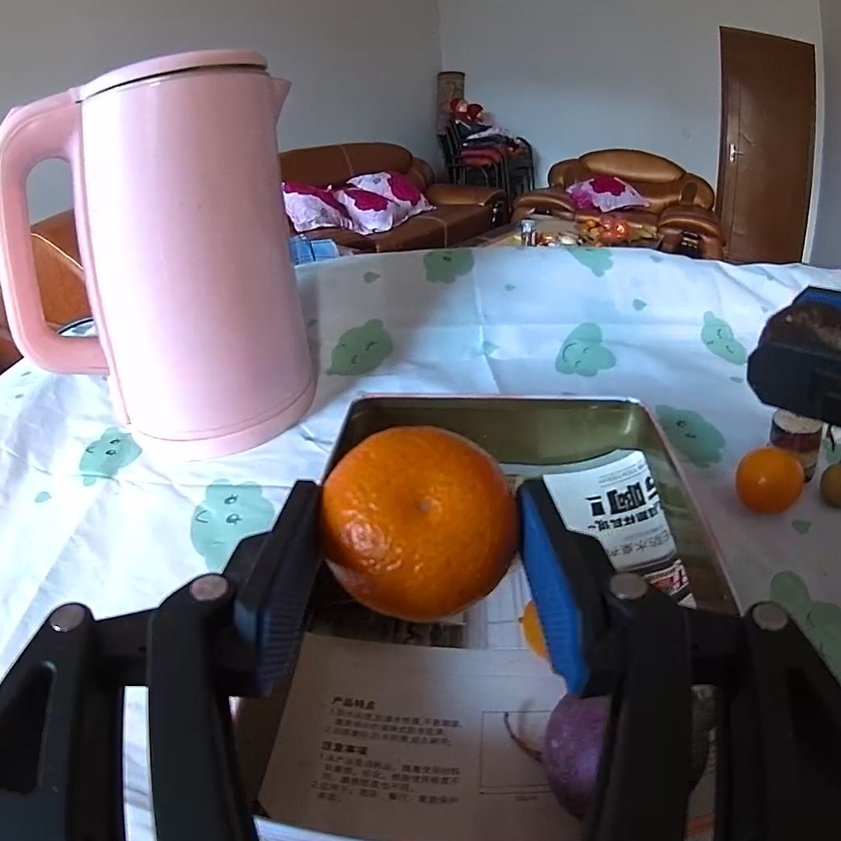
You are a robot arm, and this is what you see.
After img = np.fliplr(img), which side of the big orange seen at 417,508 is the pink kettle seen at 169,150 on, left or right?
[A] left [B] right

[B]

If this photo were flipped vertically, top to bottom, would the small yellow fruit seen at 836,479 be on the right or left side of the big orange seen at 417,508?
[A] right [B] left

[A]

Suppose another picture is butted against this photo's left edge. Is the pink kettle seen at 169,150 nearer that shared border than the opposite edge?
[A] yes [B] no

[A]

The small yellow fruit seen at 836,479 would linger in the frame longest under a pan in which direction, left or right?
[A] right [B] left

[A]

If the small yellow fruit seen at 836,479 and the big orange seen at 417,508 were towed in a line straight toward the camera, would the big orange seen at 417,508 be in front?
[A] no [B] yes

[B]

